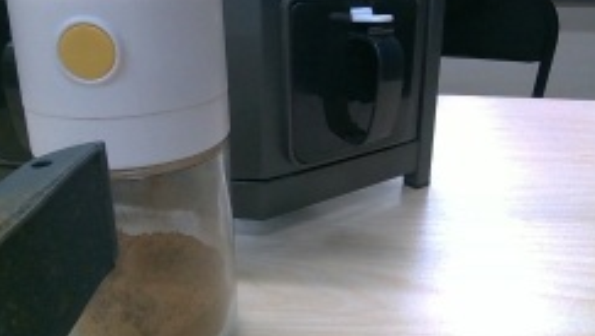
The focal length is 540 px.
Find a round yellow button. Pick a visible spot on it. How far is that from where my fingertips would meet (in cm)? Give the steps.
Where the fingertips would meet: pixel (359, 158), depth ≈ 11.2 cm
Round yellow button: pixel (86, 42), depth ≈ 16.2 cm
Ahead = object depth - fingertip depth = 16.2 - 11.2 = 5.0 cm
Right of the fingertips ≈ -7.9 cm
Down from the fingertips ≈ -3.2 cm
Straight-line distance = √(ahead² + right² + down²) = √(5.0² + (-7.9)² + (-3.2)²) = 9.9 cm
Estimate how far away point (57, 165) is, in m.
0.084
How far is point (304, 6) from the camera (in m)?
0.273
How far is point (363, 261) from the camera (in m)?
0.292
